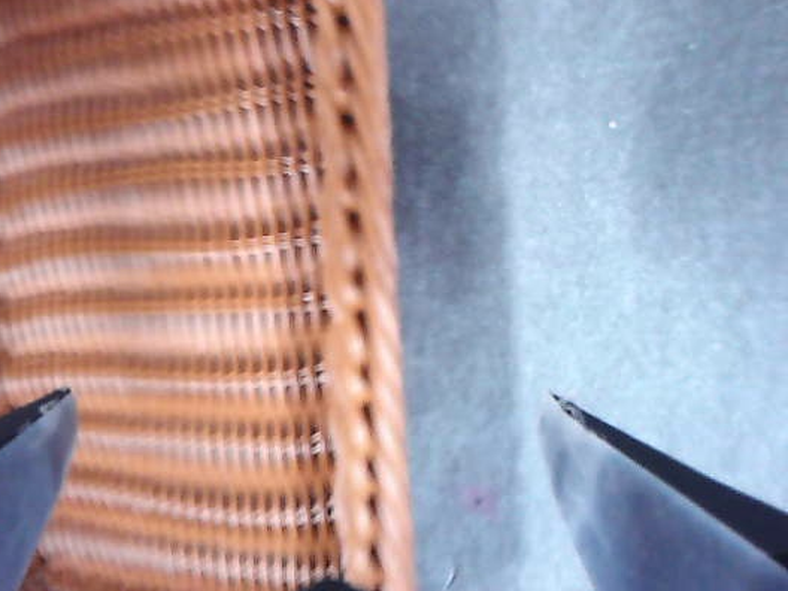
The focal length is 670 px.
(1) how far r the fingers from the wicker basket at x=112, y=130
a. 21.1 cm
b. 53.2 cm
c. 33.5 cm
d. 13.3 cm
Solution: d.
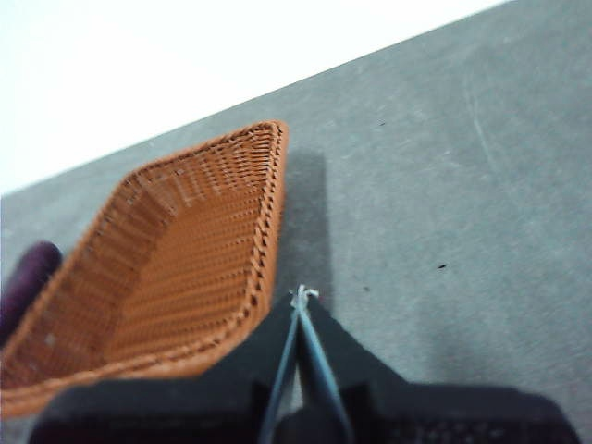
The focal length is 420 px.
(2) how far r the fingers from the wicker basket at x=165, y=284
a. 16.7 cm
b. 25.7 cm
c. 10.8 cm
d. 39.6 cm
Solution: b.
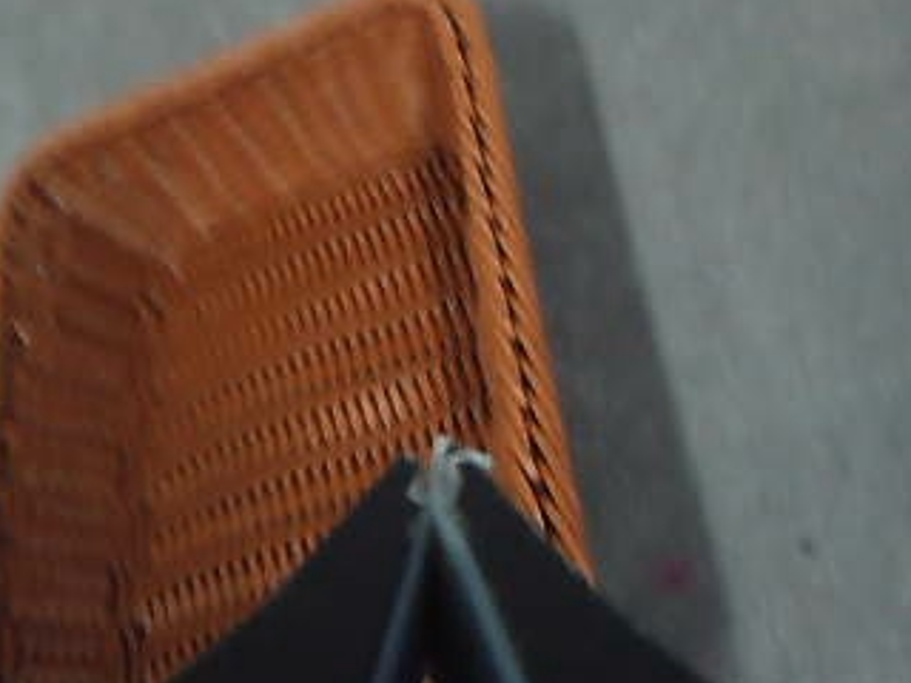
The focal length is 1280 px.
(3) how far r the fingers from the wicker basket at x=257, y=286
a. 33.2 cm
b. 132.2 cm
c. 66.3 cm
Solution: a.
